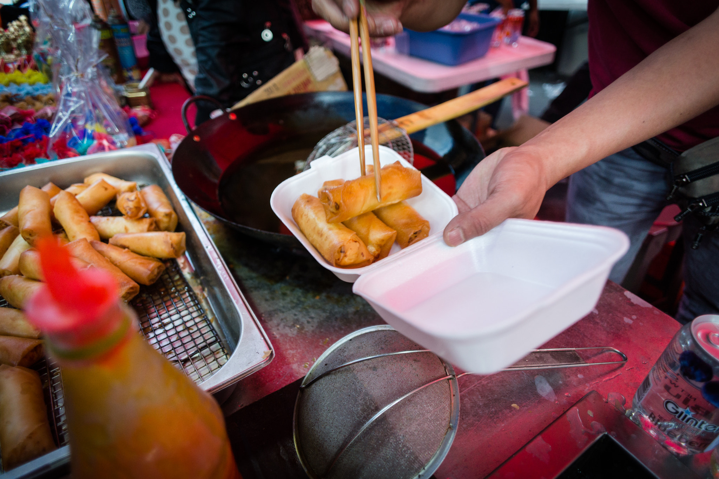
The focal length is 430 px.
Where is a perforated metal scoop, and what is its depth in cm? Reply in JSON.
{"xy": [413, 121], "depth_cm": 62.6}
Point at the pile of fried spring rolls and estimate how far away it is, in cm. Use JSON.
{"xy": [362, 216], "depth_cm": 43.7}
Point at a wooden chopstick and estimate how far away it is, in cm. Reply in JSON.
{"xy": [358, 91], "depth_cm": 41.3}
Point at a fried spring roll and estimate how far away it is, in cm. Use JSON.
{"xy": [367, 192], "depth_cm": 41.8}
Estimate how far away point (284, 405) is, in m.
0.368
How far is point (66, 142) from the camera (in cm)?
72.9
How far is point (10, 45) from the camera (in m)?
0.888
